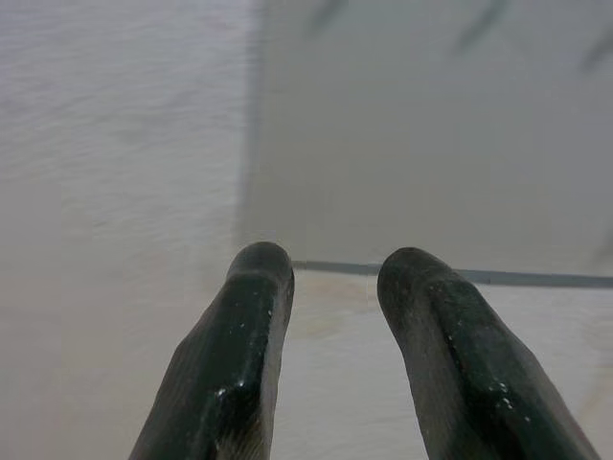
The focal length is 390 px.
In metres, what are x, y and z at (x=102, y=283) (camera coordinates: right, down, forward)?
(-0.101, 0.027, 0.189)

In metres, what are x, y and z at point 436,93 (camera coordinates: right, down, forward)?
(0.052, -0.056, 0.162)

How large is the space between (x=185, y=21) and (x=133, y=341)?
6.22 inches

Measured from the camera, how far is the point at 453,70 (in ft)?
0.521

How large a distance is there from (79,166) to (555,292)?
252 millimetres

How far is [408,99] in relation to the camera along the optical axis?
0.531 ft

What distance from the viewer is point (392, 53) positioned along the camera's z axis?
0.153 m

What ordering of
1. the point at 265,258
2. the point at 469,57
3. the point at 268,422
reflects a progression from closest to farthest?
the point at 268,422 → the point at 265,258 → the point at 469,57

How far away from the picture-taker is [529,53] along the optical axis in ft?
0.521

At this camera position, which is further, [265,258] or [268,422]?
[265,258]

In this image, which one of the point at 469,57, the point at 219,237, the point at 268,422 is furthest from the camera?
the point at 219,237

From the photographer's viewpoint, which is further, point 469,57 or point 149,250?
point 149,250

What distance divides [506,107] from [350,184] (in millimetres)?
75

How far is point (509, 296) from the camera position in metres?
0.219

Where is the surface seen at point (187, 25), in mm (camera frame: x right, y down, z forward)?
(-46, -75, 144)

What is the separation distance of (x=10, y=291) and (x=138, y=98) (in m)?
0.116

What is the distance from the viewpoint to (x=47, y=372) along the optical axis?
0.210 metres

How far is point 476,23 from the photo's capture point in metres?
0.152

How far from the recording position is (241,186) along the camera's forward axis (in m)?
0.173

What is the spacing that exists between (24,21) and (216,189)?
90mm

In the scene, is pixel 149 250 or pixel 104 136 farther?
pixel 149 250

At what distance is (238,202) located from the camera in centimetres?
17.7

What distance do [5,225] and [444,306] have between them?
0.189 meters
